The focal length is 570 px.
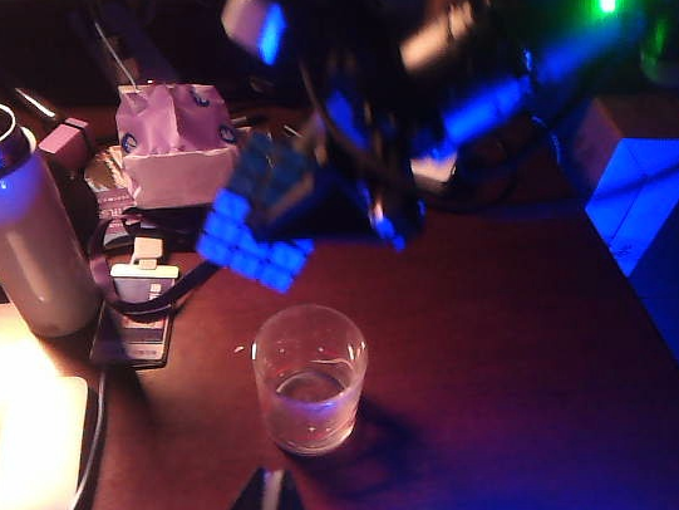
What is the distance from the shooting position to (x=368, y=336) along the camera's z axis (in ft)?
1.665

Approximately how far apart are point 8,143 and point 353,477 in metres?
0.331

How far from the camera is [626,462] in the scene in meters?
0.448

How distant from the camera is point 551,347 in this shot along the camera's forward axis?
51.1 cm

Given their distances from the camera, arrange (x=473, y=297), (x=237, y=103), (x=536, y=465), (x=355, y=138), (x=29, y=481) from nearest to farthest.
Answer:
(x=355, y=138), (x=29, y=481), (x=536, y=465), (x=473, y=297), (x=237, y=103)

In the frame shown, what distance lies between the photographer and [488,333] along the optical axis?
0.517 m

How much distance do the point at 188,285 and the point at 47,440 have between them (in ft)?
0.559

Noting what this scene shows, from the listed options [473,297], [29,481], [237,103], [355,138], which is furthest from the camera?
[237,103]

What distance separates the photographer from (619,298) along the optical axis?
0.553m

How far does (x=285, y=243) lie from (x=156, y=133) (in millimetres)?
292

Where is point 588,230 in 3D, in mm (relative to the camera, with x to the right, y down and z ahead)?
(262, -26, 610)

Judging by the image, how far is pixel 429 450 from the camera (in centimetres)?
44.3

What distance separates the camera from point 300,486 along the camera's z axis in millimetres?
420

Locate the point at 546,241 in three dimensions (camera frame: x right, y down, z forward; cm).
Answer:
(21.4, -1.4, 59.5)

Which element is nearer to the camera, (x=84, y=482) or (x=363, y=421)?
(x=84, y=482)

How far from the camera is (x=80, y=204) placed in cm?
55.9

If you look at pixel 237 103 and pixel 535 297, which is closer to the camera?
pixel 535 297

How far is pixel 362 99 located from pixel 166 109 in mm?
359

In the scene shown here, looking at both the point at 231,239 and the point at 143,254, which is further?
the point at 143,254

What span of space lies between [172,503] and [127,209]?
0.292m

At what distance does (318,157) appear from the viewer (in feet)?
0.828

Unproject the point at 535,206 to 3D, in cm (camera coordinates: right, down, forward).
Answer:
(21.1, -5.2, 61.9)

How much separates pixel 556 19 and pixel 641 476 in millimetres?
363
